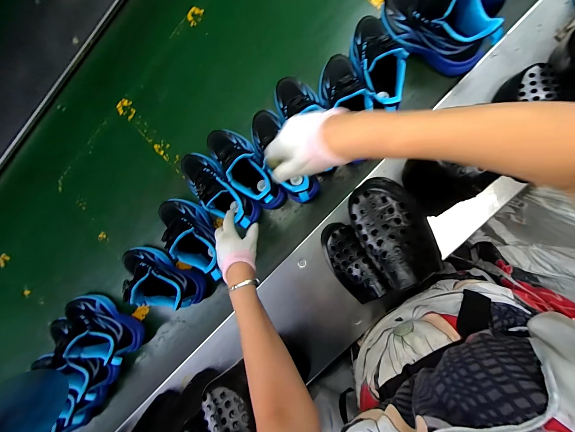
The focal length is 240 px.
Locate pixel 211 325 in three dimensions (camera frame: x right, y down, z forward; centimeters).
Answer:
(-19.8, 28.4, 63.5)

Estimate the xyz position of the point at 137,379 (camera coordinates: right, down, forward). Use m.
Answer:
(-0.436, 0.475, 0.713)

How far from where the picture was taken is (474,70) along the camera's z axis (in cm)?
50.4

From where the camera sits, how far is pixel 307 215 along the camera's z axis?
0.578 m

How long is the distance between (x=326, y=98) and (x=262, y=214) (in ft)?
1.002

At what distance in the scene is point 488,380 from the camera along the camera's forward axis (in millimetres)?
178

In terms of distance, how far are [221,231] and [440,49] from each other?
56.1 cm

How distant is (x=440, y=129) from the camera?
0.215 m

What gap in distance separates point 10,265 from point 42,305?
20.6 centimetres

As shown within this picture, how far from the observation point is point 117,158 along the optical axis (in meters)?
0.750

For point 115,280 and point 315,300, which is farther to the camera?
point 115,280

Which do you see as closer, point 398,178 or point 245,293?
point 245,293

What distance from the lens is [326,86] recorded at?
526mm

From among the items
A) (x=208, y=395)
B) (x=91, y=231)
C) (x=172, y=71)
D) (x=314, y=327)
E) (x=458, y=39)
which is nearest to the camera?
(x=208, y=395)

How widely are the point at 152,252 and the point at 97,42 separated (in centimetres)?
58.7

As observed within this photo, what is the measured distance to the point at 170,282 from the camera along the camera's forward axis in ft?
1.812

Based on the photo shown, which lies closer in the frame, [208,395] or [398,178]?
[208,395]

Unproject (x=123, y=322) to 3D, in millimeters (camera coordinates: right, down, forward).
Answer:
(-443, 288, 660)

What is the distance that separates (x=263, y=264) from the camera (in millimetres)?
609

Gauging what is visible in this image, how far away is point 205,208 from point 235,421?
1.205 feet

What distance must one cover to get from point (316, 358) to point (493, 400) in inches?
18.02

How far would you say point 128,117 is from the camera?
0.660 m

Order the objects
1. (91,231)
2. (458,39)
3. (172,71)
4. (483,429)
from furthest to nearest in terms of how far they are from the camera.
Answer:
(91,231), (172,71), (458,39), (483,429)
